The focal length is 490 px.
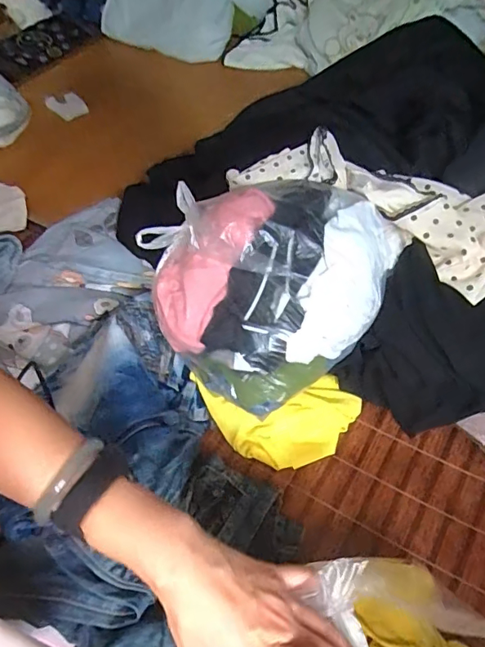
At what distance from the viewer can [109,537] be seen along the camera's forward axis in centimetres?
34.5

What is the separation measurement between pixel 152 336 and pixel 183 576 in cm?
36.5

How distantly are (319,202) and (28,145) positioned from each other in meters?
0.884

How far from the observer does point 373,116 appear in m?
0.714

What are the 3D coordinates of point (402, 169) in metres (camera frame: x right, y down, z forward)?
(0.218, -0.209, 0.664)

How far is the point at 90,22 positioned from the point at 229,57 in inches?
24.31

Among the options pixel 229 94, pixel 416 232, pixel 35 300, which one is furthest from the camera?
pixel 229 94

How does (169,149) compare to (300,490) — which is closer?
(300,490)

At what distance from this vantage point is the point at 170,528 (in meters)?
0.356

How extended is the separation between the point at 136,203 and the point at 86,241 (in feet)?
0.374

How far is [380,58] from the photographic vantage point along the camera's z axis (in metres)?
0.779

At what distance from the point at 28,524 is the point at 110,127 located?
955mm

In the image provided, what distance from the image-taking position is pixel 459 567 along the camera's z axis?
1.772ft

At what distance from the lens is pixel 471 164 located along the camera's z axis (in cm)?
60.6

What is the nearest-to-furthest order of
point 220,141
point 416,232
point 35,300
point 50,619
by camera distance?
point 50,619
point 416,232
point 35,300
point 220,141

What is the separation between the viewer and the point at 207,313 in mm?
575

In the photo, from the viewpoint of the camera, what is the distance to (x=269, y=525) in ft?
1.908

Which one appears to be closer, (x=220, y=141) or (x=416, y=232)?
(x=416, y=232)

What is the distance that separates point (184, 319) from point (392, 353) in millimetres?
252

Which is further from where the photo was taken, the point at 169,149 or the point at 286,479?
the point at 169,149

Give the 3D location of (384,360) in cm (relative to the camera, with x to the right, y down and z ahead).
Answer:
(17.2, 4.5, 59.3)

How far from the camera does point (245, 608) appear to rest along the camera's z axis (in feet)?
1.150

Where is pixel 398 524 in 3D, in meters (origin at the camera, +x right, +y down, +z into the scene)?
(0.186, 0.239, 0.580)
